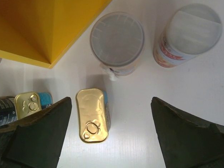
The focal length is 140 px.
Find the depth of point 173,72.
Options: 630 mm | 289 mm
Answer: 289 mm
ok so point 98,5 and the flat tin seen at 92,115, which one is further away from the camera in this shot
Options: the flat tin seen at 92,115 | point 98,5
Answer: point 98,5
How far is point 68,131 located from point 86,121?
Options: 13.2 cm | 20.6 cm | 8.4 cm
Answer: 8.4 cm
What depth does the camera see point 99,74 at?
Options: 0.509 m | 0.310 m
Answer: 0.310 m
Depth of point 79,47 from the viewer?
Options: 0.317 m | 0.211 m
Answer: 0.317 m
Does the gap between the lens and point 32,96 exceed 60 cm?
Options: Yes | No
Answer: No
